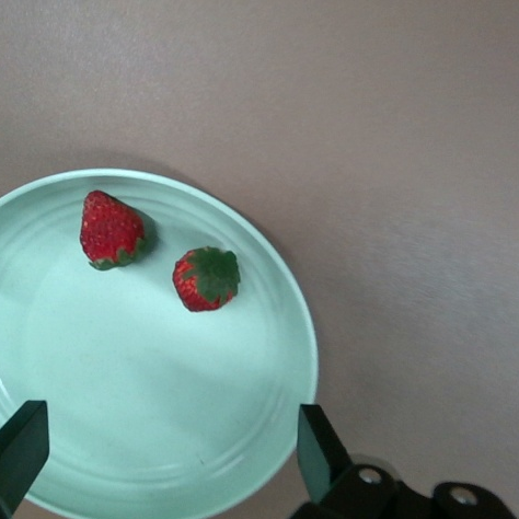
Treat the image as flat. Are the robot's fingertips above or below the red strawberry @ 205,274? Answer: Below
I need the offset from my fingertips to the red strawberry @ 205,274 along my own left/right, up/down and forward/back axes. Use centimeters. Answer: Right: 1.2 cm, up: 5.6 cm, forward: 3.7 cm
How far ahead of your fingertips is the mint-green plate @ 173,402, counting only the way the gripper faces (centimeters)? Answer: 7.3 cm
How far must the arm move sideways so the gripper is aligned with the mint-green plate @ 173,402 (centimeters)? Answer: Left: 0.5 cm
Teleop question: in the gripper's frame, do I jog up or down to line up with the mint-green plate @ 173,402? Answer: Down
